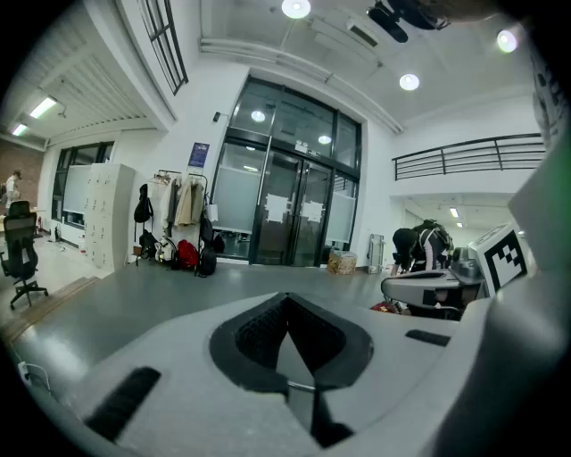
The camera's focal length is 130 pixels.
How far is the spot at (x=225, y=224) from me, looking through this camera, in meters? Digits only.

2.65

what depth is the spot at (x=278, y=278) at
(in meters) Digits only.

2.33

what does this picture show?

it's a wide fisheye view of a bright indoor space with tall glass doors, a clothes rack, lockers and some robotic-looking equipment up close.

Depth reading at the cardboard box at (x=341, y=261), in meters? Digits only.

3.00

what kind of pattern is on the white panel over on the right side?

a black and white blocky square marker

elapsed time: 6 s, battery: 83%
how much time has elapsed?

6 seconds have elapsed.

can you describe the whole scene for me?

a gripper-like part with a black opening fills the bottom of the view, looking out over a grey floor in a high-ceilinged white room. tall dark-framed glass doors stand at the back, with a rack of coats and bags to their left and pale lockers further left. on the right, someone in dark clothes is bending over near some equipment, and there's a railing above.

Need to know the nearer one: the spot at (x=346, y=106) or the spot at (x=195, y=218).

spot at (x=195, y=218)

